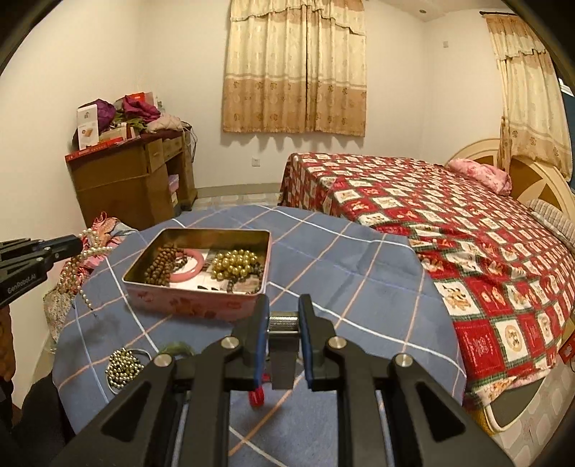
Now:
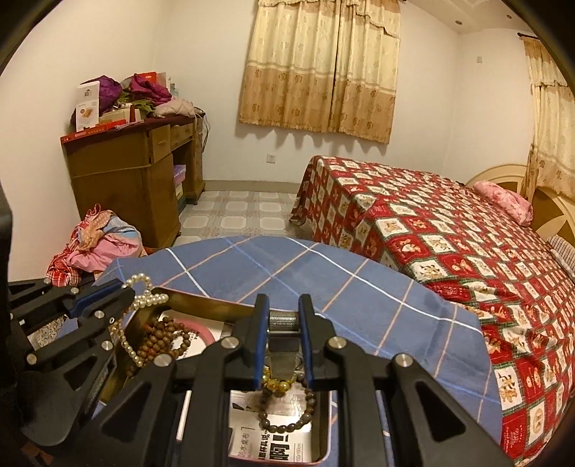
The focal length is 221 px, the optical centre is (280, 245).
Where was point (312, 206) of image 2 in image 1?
[293, 198]
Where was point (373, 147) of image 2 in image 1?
[351, 141]
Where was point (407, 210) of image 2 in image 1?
[364, 183]
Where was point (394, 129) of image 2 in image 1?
[369, 122]
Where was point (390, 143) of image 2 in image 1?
[366, 135]
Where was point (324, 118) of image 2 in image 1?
[301, 119]
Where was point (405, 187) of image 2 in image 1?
[371, 169]
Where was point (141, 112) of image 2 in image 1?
[135, 129]
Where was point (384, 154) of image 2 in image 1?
[361, 146]
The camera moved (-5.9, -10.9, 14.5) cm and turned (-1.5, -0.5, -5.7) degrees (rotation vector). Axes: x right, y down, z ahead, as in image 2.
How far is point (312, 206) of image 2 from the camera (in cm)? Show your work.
Same point in image 1: (293, 198)
Lens distortion: small
Without the rotation = (293, 198) rotated by (1.5, 0.5, 5.7) degrees = (300, 194)
Shift in x = 300 - 312 = -12 px
Pixels from centre = 300 - 280 = 20 px
Depth = (focal length * move right - pixels from centre * move ahead) / shift = (221 * (-5.9) - 20 * 14.5) / (-12) = (-1303.9 - 290) / (-12) = -1593.9 / (-12) = 132.8 cm
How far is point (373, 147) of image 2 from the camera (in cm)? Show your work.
Same point in image 1: (351, 141)
Lens distortion: too large to triangulate
Depth by eye: about 208.4 cm
